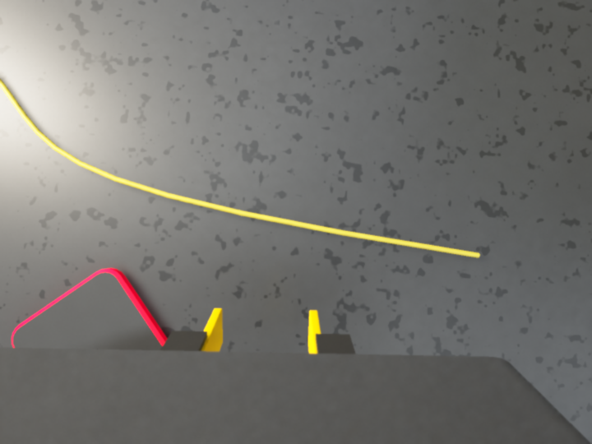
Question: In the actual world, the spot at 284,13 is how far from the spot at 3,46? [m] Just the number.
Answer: 0.188

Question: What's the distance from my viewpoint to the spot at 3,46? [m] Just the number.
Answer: 0.221

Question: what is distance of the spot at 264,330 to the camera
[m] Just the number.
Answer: 0.213

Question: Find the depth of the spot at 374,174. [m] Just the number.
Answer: 0.221

